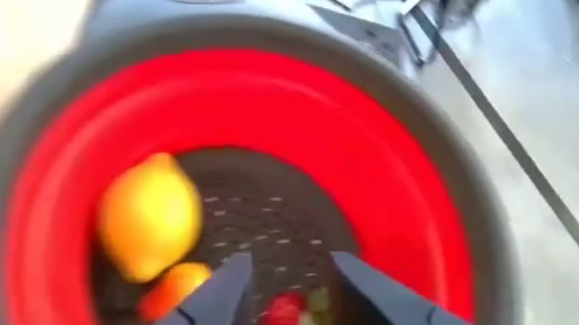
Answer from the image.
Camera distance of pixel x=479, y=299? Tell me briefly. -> About 0.173 m from the camera.
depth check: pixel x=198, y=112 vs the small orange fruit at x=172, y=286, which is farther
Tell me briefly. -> Pixel x=198, y=112, I'd say.
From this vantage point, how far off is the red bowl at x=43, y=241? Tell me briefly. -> 0.151 m, roughly.
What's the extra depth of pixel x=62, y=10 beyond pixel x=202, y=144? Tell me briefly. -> Something like 0.198 m.
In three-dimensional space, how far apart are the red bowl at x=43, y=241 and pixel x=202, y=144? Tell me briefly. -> 0.093 m
